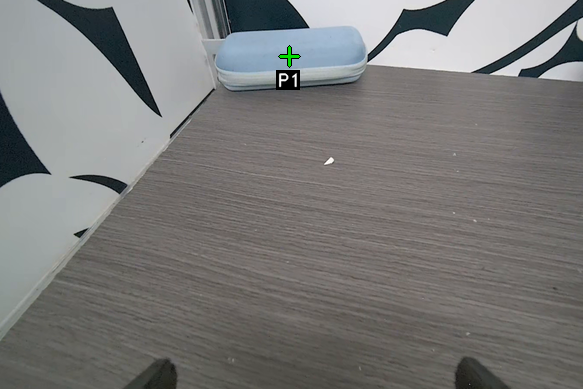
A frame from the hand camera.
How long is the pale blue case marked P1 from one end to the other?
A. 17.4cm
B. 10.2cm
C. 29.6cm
A
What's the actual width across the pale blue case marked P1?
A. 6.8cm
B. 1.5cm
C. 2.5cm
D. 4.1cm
A
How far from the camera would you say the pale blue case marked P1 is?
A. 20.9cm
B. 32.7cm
B
